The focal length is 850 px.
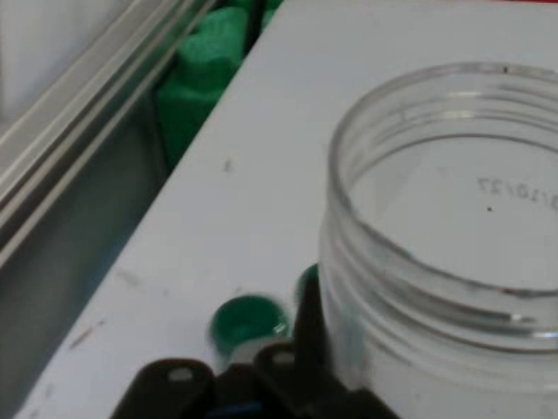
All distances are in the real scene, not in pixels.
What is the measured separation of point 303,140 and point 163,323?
20.9 centimetres

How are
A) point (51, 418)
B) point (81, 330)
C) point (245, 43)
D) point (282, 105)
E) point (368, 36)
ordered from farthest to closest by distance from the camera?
point (245, 43) > point (368, 36) > point (282, 105) > point (81, 330) > point (51, 418)

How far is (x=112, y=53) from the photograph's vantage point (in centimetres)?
85.1

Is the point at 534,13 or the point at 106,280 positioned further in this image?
the point at 534,13

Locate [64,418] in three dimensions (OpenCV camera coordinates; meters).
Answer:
(-0.120, 0.117, 0.493)

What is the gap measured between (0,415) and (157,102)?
0.360m

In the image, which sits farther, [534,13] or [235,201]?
[534,13]

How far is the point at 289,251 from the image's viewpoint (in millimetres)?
583

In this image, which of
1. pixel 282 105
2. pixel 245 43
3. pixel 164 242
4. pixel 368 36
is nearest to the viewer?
pixel 164 242

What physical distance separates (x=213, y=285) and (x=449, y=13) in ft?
1.354

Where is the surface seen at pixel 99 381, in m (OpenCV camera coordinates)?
(-0.105, 0.101, 0.511)

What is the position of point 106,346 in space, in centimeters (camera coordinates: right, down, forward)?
(-10.5, 8.3, 53.2)

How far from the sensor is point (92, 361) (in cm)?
52.3

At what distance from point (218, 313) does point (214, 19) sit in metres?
0.634

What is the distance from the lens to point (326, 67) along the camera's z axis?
76.7 cm

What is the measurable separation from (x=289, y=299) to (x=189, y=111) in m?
0.443

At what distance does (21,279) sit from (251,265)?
38.1 cm

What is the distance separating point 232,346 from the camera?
0.385 meters

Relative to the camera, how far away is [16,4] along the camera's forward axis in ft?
2.622

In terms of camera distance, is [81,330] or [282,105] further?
[282,105]

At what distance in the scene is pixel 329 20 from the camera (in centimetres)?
83.7

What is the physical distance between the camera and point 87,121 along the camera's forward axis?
781mm

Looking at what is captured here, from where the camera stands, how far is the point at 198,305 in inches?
21.70
